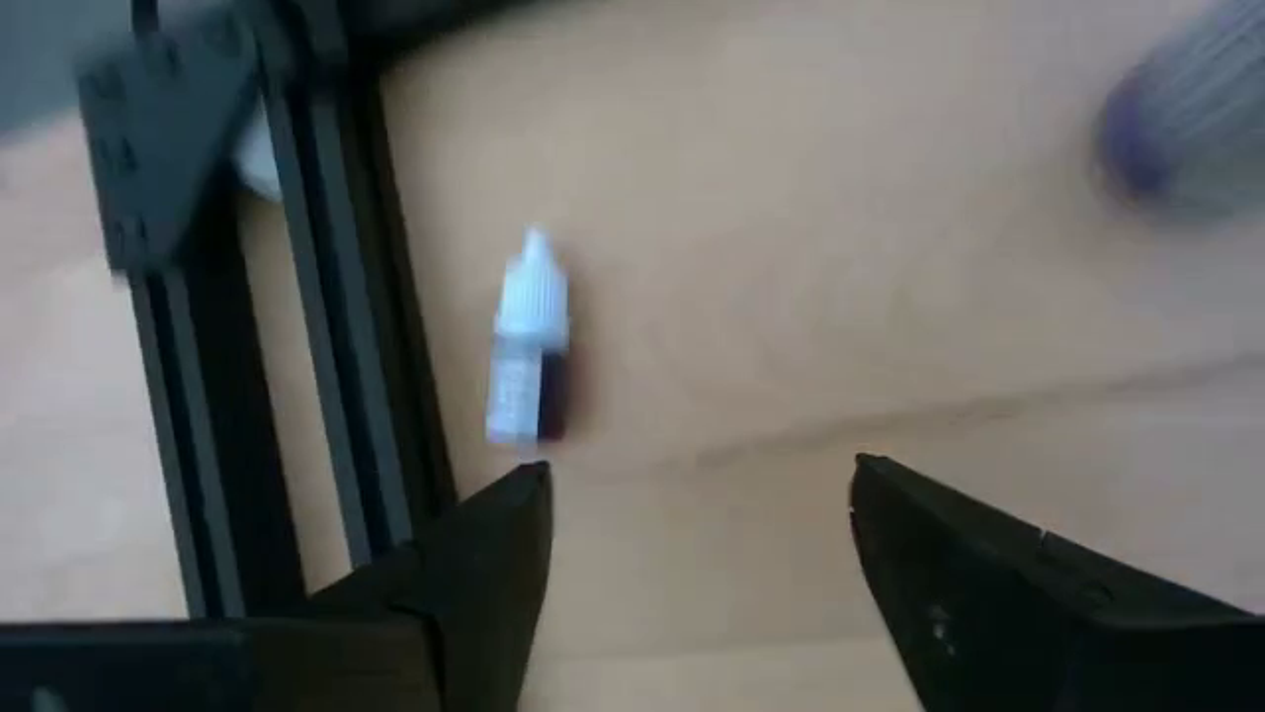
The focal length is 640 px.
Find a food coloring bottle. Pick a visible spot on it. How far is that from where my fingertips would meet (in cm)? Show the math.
Where the fingertips would meet: pixel (697, 475), depth ≈ 11.0 cm
Food coloring bottle: pixel (528, 356), depth ≈ 14.7 cm
Ahead = object depth - fingertip depth = 14.7 - 11.0 = 3.7 cm
Right of the fingertips ≈ -3.5 cm
Down from the fingertips ≈ -2.0 cm
Straight-line distance = sqrt(ahead^2 + right^2 + down^2) = sqrt(3.7^2 + (-3.5)^2 + (-2.0)^2) = 5.5 cm
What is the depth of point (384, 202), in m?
0.17
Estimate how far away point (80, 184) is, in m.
0.20
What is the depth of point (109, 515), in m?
0.20
